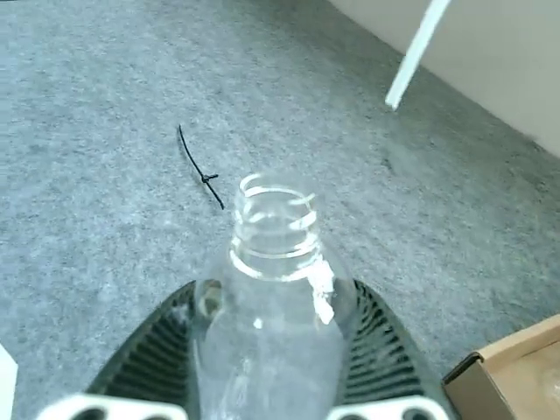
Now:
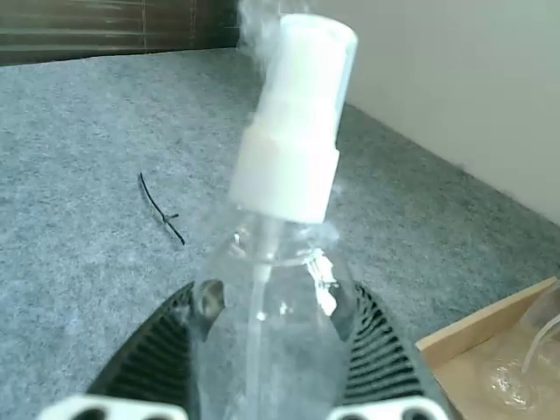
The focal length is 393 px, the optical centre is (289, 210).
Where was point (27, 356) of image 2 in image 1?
[60, 320]
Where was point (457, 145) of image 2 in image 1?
[530, 113]
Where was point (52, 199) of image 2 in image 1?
[88, 149]
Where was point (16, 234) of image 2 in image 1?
[50, 186]
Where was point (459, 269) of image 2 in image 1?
[524, 257]
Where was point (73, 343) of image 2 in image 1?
[107, 309]
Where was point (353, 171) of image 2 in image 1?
[411, 137]
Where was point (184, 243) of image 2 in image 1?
[223, 208]
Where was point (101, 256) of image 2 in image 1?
[137, 216]
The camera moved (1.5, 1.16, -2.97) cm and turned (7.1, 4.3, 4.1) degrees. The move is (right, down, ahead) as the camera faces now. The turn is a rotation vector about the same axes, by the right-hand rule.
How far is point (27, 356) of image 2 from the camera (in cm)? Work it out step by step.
Match in image 1: (60, 320)
Lens distortion: small
Without the rotation = (60, 320) rotated by (-7.1, -4.3, -4.1) degrees = (17, 401)
Shift in y = 401 - 356 = 45 px
Pixels from centre = 401 - 210 = 191 px
Depth = (focal length × move down - pixels from centre × move ahead) / shift = (393 × 1.16 - 191 × (-2.97)) / 45 = (455.88 - (-567.27)) / 45 = 1023.15 / 45 = 22.7 cm
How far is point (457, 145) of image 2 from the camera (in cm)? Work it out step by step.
Match in image 1: (530, 113)
Lens distortion: small
Without the rotation = (530, 113) rotated by (-7.1, -4.3, -4.1) degrees = (481, 151)
Shift in x = 481 - 457 = 24 px
Pixels from centre = 481 - 289 = 192 px
Depth = (focal length × move right - pixels from centre × move ahead) / shift = (393 × 1.5 - 192 × (-2.97)) / 24 = (589.5 - (-570.24)) / 24 = 1159.74 / 24 = 48.3 cm
